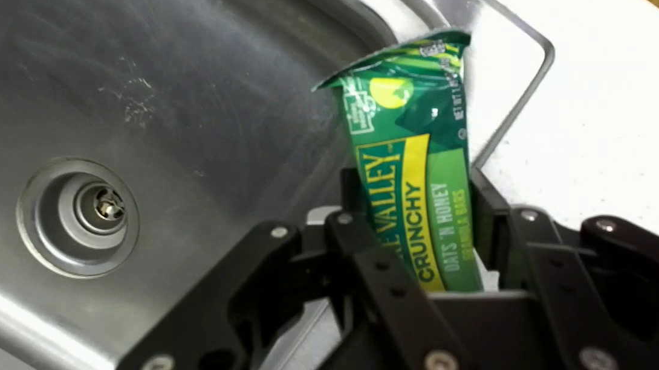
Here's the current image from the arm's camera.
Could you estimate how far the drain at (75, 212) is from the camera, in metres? 0.428 metres
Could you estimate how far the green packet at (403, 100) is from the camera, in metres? 0.145 metres
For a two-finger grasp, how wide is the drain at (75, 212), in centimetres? 11.3 centimetres
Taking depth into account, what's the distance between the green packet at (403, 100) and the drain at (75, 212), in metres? 0.400 metres
